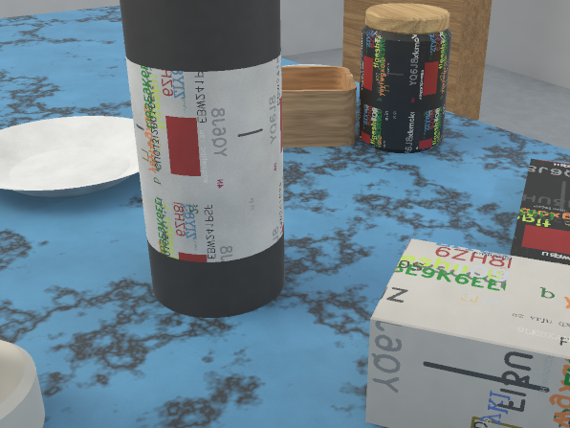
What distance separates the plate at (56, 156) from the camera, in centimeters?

Its depth is about 67.8 centimetres.

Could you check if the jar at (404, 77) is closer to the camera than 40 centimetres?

no

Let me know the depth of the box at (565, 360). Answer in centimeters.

The depth is 29.7 centimetres.

